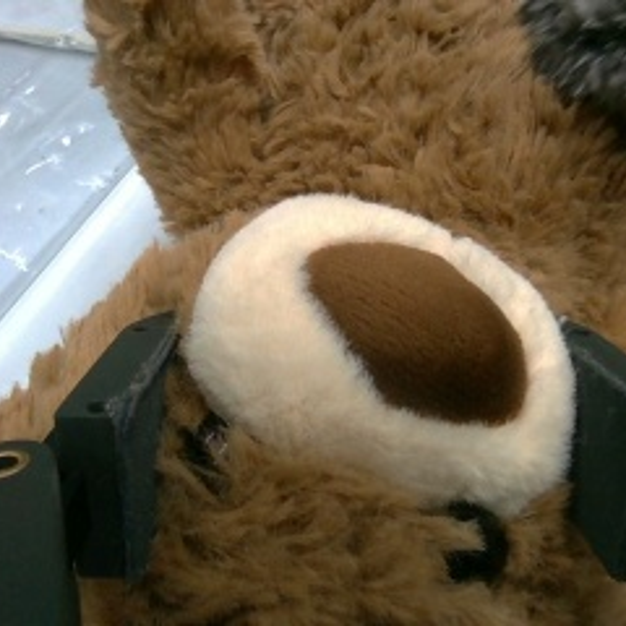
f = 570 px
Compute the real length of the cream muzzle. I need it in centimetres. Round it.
6 cm

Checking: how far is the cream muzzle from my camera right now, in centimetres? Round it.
8 cm

